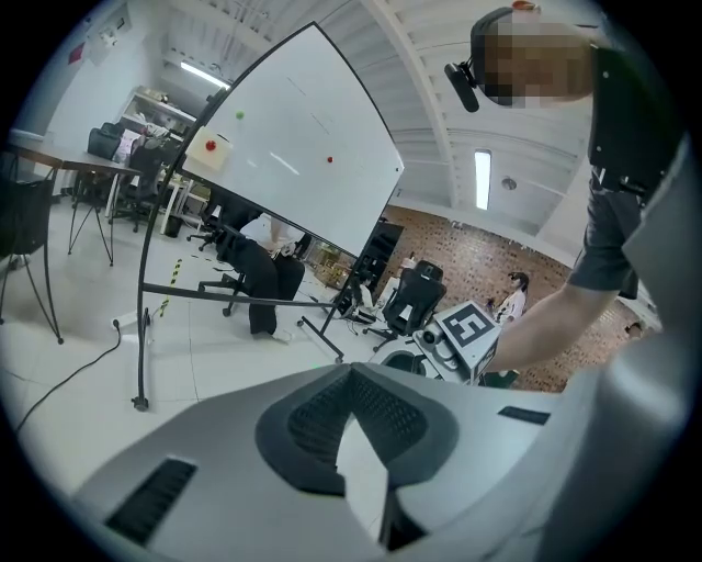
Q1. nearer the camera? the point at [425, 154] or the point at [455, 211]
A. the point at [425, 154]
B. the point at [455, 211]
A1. A

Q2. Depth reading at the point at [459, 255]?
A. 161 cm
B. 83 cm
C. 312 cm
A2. C

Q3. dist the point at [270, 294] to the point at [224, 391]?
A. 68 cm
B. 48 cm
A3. A

